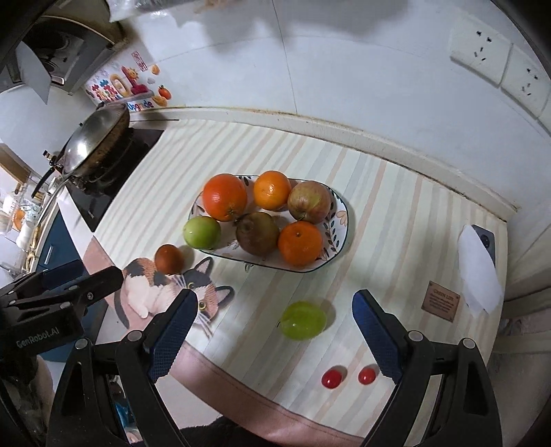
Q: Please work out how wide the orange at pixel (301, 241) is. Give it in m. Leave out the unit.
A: 0.060
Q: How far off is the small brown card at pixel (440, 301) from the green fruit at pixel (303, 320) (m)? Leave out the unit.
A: 0.228
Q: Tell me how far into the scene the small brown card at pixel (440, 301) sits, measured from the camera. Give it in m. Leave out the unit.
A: 0.247
